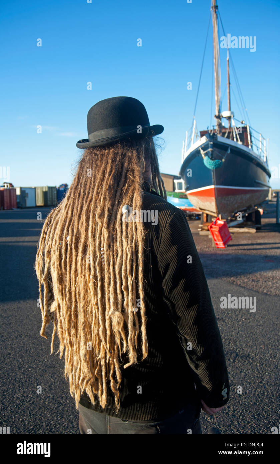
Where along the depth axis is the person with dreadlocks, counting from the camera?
approx. 4.1 feet
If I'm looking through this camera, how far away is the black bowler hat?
approx. 4.6 feet
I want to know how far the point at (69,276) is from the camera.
approx. 4.4 feet
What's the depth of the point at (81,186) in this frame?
approx. 4.5 feet
